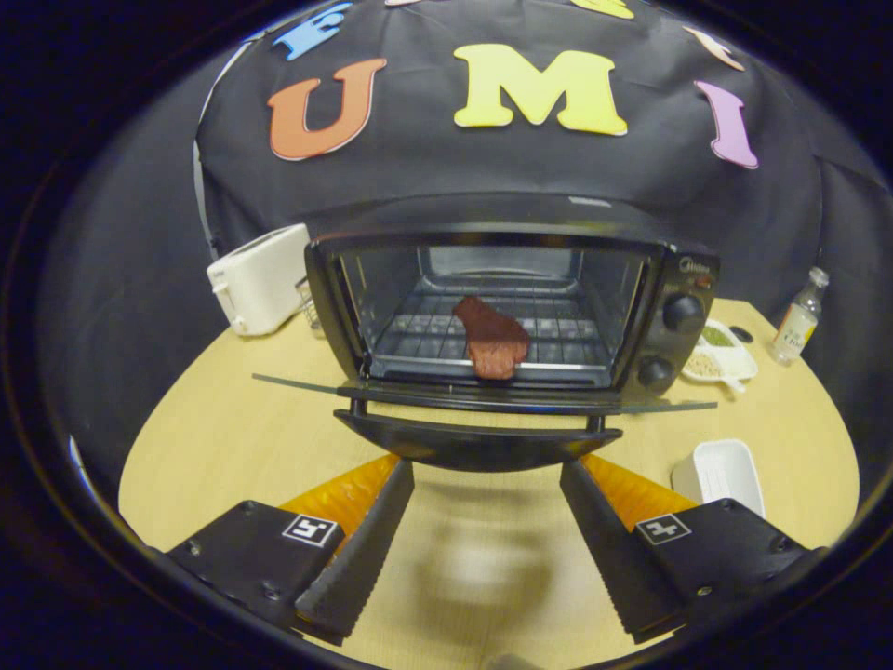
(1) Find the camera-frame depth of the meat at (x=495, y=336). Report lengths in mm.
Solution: 283 millimetres.
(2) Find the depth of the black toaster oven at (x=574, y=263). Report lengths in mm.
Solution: 433 millimetres.
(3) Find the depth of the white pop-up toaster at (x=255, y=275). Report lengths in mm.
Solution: 348 millimetres.
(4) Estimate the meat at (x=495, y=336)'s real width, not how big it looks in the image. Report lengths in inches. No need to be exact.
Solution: 2 inches.
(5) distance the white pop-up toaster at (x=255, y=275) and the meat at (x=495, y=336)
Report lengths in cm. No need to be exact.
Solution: 39 centimetres.
